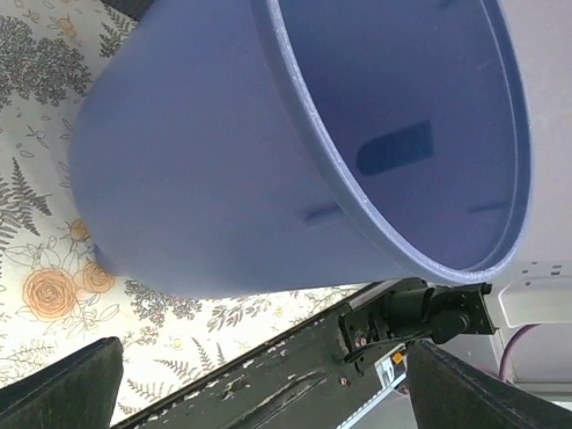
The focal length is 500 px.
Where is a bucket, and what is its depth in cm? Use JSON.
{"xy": [299, 151], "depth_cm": 19.5}
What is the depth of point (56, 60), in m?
0.40
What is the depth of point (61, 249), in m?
0.39
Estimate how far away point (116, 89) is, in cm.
30.1
